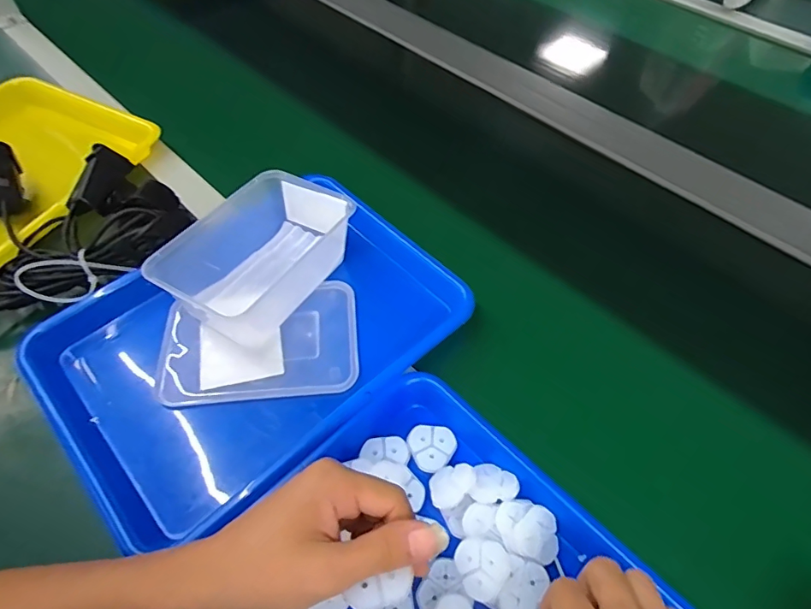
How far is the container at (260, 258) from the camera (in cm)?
45.6
